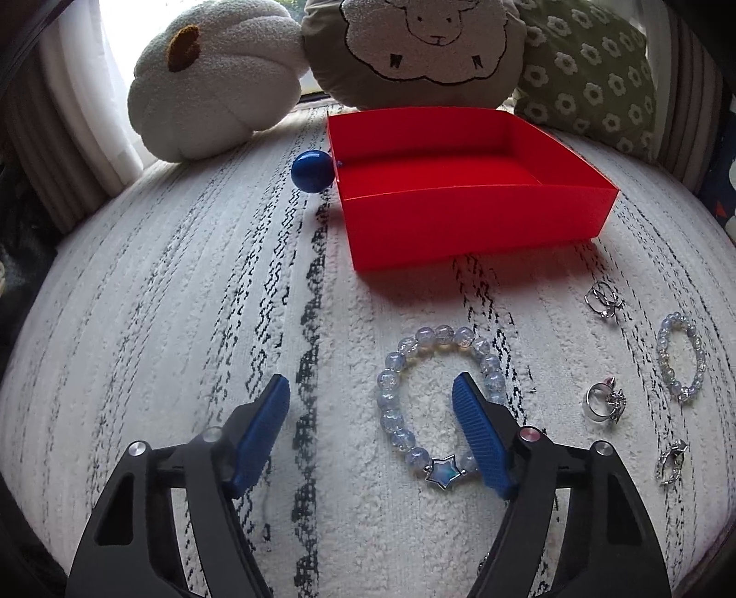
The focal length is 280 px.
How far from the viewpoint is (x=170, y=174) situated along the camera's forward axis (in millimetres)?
366

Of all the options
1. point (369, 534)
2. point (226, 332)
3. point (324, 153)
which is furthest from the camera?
point (324, 153)

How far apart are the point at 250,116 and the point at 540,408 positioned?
1.521 feet

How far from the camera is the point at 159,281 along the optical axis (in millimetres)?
190

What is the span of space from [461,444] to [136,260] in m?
0.32

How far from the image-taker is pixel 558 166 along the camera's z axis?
189 millimetres

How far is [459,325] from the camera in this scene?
0.463 ft

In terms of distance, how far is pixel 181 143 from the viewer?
314 millimetres

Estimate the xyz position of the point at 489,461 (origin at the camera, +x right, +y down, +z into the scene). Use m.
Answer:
(0.038, 0.048, 0.072)

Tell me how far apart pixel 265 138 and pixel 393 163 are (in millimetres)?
257

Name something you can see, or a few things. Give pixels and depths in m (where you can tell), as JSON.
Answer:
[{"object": "smaller bead bracelet", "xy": [681, 364]}, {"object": "star charm", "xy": [443, 473], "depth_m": 0.095}, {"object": "glossy blue ball", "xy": [311, 171], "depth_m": 0.182}]

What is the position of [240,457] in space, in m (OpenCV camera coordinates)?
(-0.035, 0.043, 0.065)

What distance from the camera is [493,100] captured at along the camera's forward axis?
32.7 centimetres

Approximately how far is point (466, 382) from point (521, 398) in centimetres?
3.7

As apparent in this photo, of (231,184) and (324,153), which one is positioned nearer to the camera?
(324,153)

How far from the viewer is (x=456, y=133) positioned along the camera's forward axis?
0.25m

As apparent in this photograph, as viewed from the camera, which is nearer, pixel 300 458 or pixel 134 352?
pixel 300 458

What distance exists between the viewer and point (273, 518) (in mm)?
91
